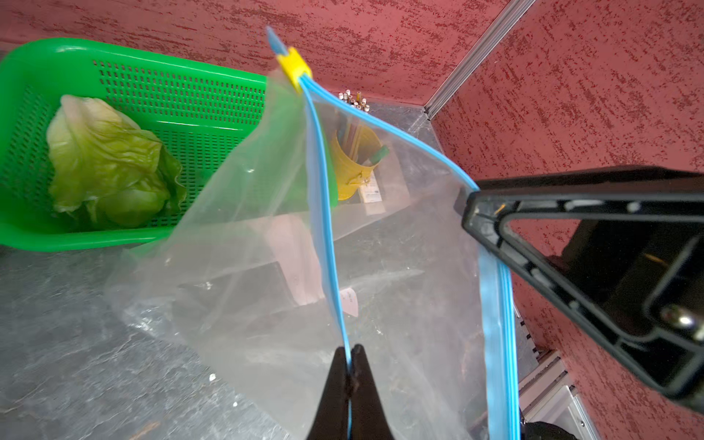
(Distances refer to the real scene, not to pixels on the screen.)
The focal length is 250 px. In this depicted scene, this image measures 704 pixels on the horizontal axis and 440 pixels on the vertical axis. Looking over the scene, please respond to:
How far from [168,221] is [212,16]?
343 millimetres

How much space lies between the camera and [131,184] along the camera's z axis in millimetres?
265

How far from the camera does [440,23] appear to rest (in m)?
0.579

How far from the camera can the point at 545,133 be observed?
0.582m

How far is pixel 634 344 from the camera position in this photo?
0.085 m

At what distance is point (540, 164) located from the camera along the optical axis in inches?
23.45

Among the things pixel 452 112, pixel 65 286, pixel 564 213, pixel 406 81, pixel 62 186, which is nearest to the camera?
pixel 564 213

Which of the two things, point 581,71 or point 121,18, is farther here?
point 581,71

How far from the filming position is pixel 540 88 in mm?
582

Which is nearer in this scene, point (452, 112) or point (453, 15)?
point (453, 15)

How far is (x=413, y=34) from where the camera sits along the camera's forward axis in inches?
22.83

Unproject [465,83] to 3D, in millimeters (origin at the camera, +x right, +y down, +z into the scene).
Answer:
(347, -379, 739)

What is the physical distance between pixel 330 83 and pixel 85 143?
0.499 metres

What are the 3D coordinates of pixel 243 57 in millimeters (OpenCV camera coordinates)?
(-219, -311, 510)

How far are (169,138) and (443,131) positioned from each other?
75.5cm

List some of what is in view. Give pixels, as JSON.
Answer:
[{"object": "bag", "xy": [244, 244]}]

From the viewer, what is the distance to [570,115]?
54.0 cm

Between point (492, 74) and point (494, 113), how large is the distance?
0.097 m
